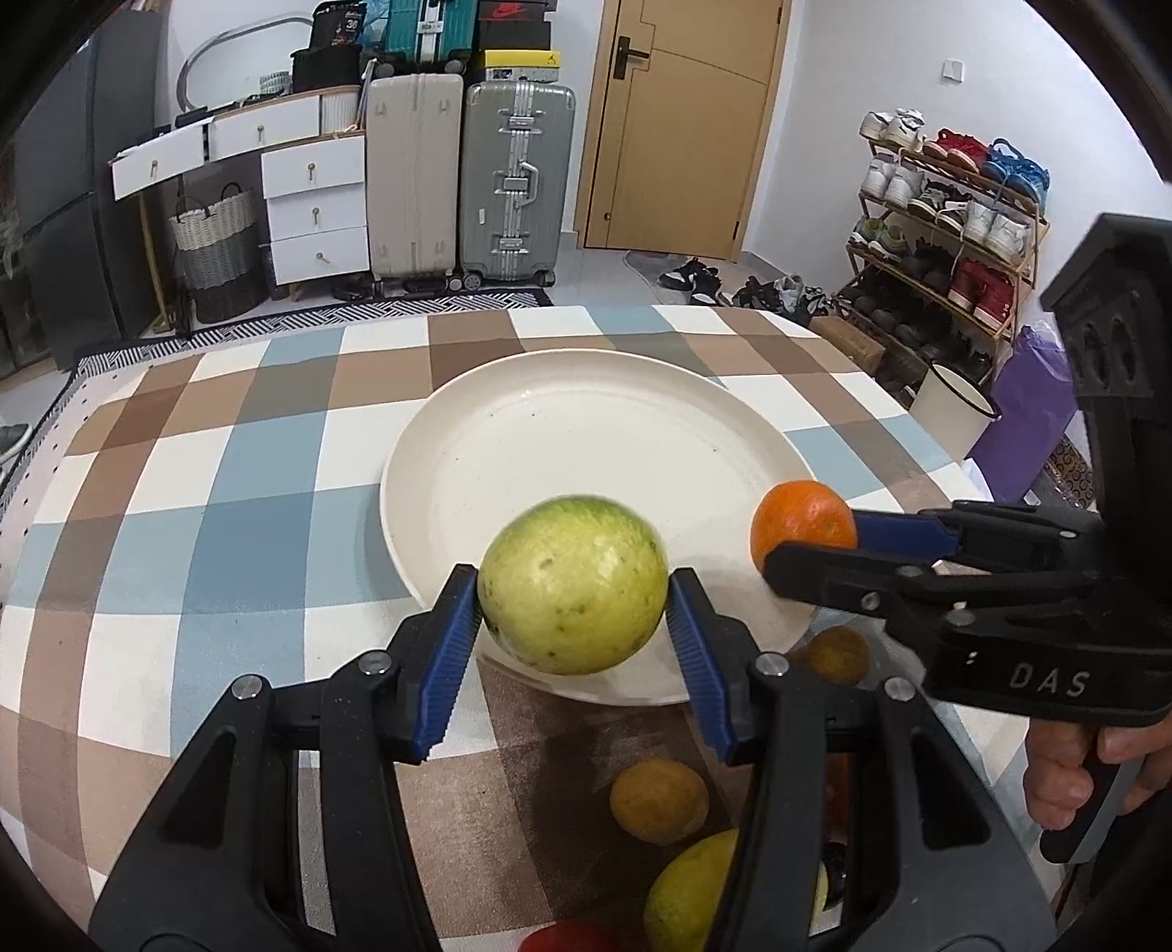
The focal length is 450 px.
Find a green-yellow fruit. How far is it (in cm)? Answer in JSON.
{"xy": [570, 584], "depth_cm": 10.2}
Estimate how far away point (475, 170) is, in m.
1.342
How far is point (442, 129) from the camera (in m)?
1.222
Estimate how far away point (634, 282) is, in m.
1.941
